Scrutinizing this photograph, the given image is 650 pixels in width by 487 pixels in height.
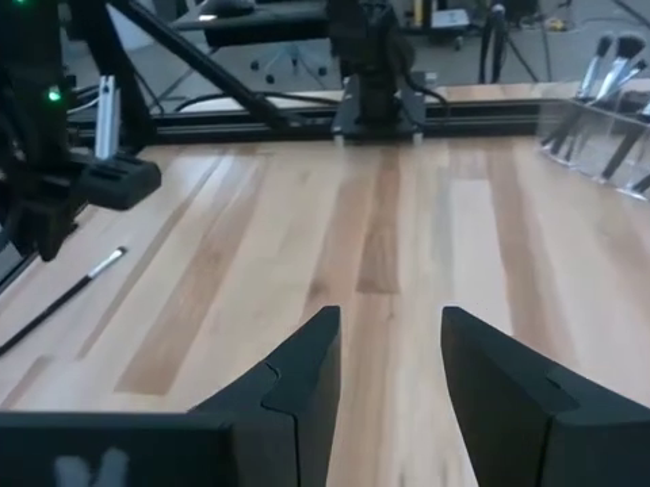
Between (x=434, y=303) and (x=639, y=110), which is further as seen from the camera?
(x=639, y=110)

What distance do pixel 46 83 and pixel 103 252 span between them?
234mm

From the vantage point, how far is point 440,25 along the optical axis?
3.25 meters

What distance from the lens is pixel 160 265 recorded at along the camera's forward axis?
45.8 centimetres

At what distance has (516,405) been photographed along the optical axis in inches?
2.60

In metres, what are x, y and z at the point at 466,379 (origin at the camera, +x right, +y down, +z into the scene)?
(0.028, 0.027, 0.086)

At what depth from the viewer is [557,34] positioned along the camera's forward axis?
9.954 ft

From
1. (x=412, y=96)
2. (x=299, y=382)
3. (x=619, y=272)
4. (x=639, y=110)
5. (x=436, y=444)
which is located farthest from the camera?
(x=412, y=96)

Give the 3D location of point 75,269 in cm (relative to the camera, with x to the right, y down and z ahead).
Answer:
(-26.0, 2.8, 47.1)

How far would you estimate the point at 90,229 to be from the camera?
1.722 ft

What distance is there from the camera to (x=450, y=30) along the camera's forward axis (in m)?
3.23

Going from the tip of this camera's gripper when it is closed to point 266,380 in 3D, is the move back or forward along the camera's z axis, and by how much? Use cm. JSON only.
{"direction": "back", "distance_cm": 4.0}

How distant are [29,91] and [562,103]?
50.1 cm

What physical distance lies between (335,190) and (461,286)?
0.668 ft

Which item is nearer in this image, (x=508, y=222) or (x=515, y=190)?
(x=508, y=222)

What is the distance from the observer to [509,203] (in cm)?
45.9

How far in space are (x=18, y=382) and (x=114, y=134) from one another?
0.36 m

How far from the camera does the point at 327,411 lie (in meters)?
0.08

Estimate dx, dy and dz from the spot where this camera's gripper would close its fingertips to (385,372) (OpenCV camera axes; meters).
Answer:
(0.029, 0.078, 0.218)

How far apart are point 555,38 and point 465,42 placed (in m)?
0.62

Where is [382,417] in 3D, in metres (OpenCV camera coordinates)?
(0.040, 0.120, 0.300)

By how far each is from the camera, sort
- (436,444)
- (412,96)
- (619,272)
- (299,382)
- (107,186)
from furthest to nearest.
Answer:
1. (412,96)
2. (619,272)
3. (107,186)
4. (436,444)
5. (299,382)

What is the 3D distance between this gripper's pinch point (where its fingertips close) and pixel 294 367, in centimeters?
4.1

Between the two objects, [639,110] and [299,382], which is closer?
[299,382]

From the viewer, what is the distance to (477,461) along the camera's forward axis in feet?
0.27

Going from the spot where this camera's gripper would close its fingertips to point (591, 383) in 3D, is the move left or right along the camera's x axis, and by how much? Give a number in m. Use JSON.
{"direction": "right", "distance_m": 0.024}

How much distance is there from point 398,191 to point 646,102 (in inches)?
10.54
